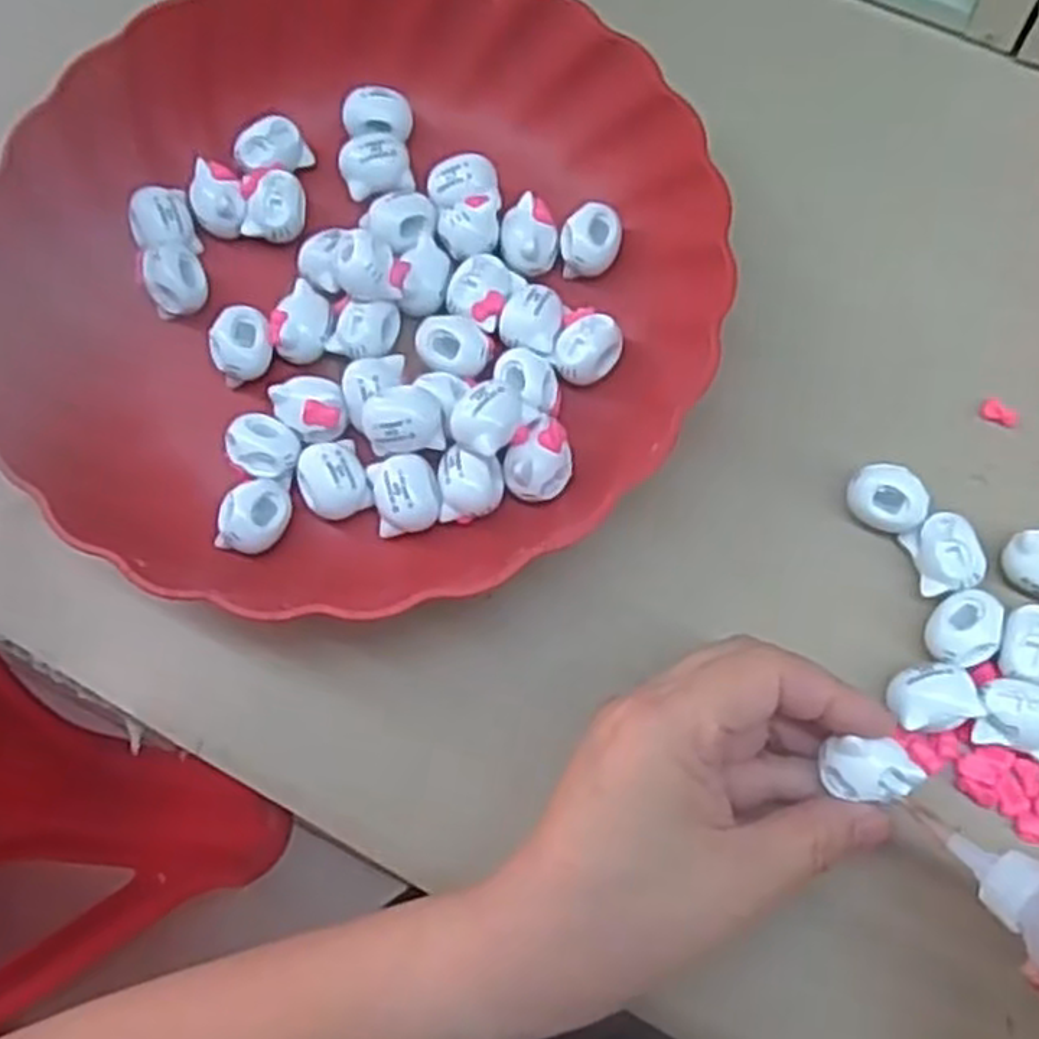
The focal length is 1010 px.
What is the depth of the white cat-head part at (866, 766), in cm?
28.1
